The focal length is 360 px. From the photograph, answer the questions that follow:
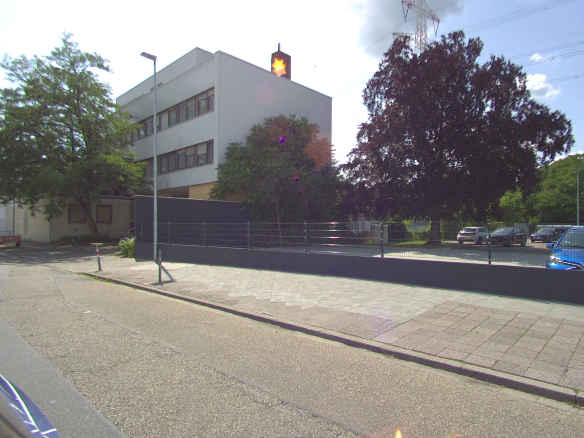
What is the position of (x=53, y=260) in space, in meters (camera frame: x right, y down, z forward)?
(-11.23, 1.91, 17.71)

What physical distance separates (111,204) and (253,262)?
82.5 feet

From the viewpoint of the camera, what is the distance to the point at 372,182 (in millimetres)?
27573

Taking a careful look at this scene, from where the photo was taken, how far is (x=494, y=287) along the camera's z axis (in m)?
7.24

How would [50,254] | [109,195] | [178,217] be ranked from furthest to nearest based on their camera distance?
[109,195] → [50,254] → [178,217]

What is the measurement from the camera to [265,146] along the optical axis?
24096mm

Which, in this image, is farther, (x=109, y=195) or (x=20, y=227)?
(x=20, y=227)

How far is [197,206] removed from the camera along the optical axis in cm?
1947

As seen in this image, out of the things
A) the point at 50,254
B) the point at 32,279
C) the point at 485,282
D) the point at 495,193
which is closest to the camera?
the point at 485,282

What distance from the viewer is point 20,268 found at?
14.1 m

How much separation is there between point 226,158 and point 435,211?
15.3 meters

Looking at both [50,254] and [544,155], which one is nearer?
[50,254]

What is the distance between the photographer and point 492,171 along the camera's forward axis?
839 inches

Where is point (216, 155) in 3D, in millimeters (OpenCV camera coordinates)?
(-4644, -3835, 22904)

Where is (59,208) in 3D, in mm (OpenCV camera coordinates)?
(-14916, -618, 24124)

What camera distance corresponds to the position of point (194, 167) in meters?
25.5

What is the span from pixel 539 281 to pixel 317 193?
58.2ft

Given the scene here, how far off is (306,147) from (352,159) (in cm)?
576

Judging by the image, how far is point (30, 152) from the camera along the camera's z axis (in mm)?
26203

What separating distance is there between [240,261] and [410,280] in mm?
6017

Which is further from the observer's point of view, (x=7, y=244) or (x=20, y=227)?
(x=20, y=227)

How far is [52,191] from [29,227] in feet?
45.4

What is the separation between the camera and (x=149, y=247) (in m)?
16.5
